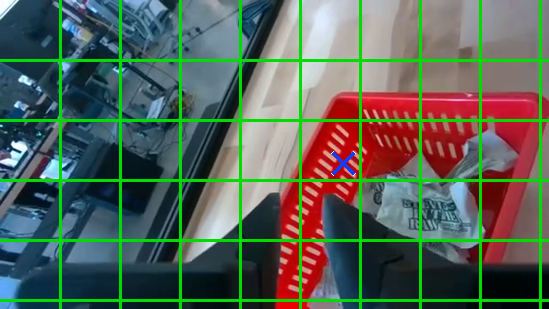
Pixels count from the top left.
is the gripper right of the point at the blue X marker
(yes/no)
No
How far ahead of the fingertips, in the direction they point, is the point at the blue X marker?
It's 92 millimetres.
